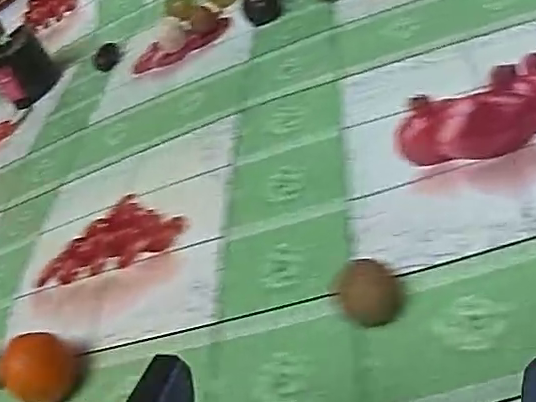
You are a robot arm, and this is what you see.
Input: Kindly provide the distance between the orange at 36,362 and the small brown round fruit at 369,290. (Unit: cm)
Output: about 14 cm
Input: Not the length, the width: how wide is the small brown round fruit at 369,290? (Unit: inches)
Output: about 1 in
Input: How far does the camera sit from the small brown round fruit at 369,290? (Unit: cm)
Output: about 20 cm
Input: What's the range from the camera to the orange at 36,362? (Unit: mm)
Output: about 220 mm
